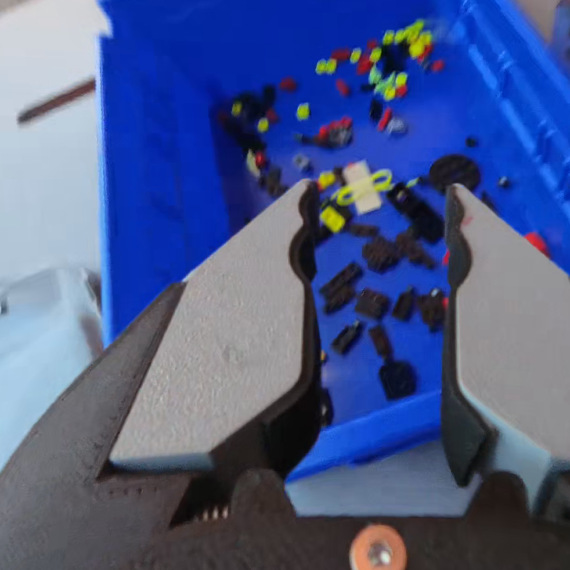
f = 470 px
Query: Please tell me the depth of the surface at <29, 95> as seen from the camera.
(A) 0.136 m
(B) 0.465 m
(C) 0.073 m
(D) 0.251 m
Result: B
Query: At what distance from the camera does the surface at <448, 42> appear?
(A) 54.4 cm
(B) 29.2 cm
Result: B
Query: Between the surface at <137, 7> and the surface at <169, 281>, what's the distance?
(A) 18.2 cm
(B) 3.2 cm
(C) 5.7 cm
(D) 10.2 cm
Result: A
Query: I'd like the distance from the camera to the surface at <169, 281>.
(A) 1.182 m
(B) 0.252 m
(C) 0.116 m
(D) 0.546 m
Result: B
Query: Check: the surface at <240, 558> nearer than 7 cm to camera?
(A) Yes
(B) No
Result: A
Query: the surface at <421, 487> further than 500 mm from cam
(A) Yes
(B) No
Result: B
